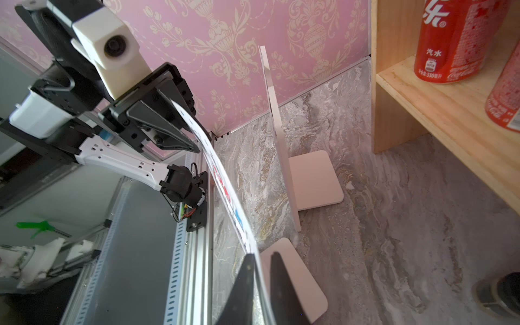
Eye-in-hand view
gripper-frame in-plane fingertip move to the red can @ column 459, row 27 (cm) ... right 19.6; up 11.6
